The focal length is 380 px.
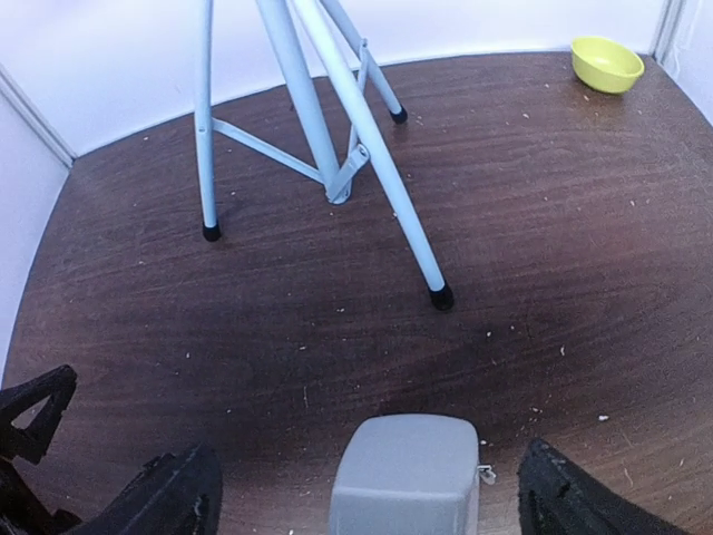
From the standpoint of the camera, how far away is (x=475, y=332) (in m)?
0.307

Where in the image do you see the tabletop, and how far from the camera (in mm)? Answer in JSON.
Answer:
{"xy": [535, 223], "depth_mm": 347}

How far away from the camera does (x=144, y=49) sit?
1.516ft

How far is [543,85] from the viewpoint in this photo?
1.479ft

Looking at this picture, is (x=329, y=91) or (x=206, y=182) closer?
(x=206, y=182)

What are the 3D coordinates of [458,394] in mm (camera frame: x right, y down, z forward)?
(77, 103, 284)

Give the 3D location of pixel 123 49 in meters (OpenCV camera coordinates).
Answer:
(-0.382, -0.344, 0.451)

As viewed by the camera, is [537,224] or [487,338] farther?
[537,224]

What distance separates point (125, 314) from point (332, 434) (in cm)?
27.8

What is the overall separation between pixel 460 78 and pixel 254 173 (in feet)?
1.026

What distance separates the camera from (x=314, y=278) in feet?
1.175

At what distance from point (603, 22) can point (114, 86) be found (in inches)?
33.20

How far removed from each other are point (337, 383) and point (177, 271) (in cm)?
22.6

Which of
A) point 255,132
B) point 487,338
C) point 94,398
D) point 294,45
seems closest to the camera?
point 294,45

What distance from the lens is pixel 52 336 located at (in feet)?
1.253

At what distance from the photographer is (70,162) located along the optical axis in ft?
1.957

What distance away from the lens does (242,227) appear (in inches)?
15.94

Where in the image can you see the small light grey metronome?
(407, 474)

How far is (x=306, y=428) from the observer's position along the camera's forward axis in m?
0.290
